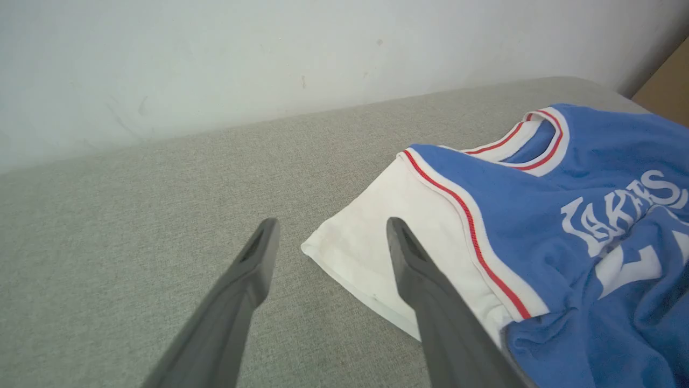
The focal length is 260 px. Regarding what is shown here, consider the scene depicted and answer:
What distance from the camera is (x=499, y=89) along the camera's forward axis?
421 mm

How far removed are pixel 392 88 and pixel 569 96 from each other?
28.8 cm

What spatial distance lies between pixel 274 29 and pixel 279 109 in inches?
5.01

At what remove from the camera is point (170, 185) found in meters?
0.25

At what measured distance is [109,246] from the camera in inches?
7.92

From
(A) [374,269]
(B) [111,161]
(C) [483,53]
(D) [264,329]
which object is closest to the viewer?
(D) [264,329]

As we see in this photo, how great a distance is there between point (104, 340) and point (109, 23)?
328mm

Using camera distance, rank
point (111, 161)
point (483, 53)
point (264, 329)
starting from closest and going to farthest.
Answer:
point (264, 329), point (111, 161), point (483, 53)

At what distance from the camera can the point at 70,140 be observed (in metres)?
0.36

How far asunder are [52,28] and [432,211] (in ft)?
1.44

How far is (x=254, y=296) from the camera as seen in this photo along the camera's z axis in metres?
0.08

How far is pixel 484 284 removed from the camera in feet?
0.58

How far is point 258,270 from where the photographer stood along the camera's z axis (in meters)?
0.08

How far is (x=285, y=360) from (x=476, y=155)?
0.831 feet

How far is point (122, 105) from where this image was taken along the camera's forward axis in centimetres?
35.4

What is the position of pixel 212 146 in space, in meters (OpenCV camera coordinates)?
(-0.146, -0.049, 0.301)

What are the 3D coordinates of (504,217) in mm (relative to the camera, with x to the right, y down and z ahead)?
(126, 22, 203)

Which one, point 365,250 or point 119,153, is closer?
point 365,250

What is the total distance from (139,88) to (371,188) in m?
0.34

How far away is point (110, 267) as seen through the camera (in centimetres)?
18.9

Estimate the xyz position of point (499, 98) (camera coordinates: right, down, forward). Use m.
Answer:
(0.240, -0.139, 0.394)

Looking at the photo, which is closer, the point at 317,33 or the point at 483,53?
the point at 317,33

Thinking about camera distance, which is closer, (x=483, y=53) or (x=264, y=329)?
(x=264, y=329)
